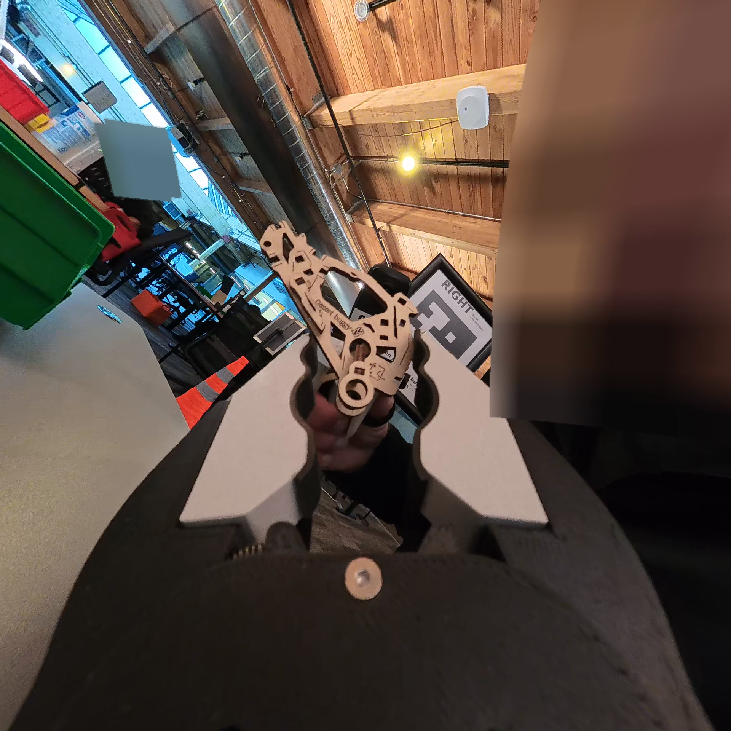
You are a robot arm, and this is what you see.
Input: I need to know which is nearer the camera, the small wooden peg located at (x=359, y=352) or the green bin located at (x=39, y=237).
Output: small wooden peg
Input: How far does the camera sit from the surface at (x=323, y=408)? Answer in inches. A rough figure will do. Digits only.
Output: 9
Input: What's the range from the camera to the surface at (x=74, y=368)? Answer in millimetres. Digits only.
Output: 253
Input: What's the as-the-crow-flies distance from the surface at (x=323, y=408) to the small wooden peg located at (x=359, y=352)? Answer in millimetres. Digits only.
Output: 118
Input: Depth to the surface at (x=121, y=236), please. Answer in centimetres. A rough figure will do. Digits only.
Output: 190
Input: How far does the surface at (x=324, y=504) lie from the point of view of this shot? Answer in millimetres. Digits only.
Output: 3554
